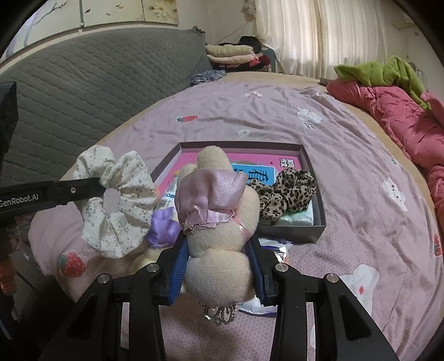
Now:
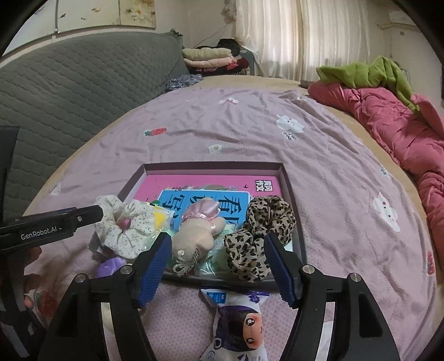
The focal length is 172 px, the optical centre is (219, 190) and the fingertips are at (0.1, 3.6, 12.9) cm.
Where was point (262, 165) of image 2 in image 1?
[285, 146]
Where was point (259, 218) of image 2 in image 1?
[284, 183]
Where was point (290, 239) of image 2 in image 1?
[311, 201]
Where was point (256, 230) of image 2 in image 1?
[283, 191]
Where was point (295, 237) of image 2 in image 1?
[314, 201]
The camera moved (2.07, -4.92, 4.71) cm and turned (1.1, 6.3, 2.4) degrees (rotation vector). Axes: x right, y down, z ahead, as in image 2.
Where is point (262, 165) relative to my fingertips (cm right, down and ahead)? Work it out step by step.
Match in image 1: (285, 146)
Lens distortion: too large to triangulate
Depth by eye ≈ 32.9 cm
Right of the camera ≈ 8.6 cm
Down from the camera ≈ -4.9 cm
From the fingertips = (right, down, depth) - fingertips = (8.6, -4.9, 32.9) - (0.1, 3.6, 12.9) = (8.5, -8.5, 20.0) cm
Would the fingertips close on that exact spot? no
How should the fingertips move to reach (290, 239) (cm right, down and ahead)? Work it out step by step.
Match in image 1: (311, 201)
Lens distortion: too large to triangulate
Depth by eye ≈ 18.9 cm
Right of the camera ≈ 8.7 cm
Down from the camera ≈ 6.0 cm
From the fingertips = (right, down, depth) - fingertips = (8.7, 6.0, 18.9) - (0.1, 3.6, 12.9) = (8.6, 2.4, 6.0) cm
Would the fingertips close on that exact spot? no
